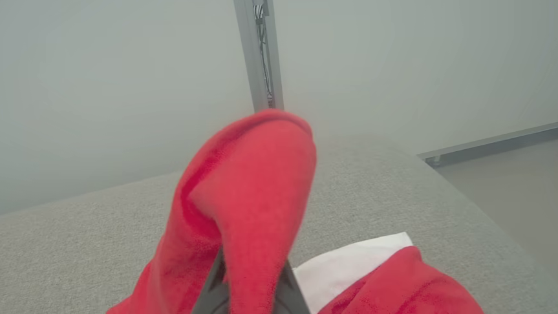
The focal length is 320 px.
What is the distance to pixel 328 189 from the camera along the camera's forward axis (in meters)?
0.36

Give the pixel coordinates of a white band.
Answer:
[360, 266]

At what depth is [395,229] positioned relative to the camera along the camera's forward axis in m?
0.30

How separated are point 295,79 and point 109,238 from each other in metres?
0.49

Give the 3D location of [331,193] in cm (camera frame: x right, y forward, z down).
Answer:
(5.7, 35.4, 4.1)

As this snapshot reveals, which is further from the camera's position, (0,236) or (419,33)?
(419,33)

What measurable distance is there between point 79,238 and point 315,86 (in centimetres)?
53.8

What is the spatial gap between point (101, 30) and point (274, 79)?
0.33m

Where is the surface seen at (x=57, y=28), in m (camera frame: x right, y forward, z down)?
(-0.361, 0.497, -0.213)

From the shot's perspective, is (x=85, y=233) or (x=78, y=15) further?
(x=78, y=15)

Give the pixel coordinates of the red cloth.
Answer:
(246, 180)

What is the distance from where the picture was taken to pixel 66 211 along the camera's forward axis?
0.36m

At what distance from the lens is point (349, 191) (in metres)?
0.35

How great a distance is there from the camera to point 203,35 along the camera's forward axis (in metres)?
0.58

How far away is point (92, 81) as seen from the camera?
55.3cm

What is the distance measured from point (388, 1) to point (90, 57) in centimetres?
56.3

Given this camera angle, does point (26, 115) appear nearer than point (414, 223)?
No

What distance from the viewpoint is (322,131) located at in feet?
2.51

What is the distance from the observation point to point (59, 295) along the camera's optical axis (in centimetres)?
25.2
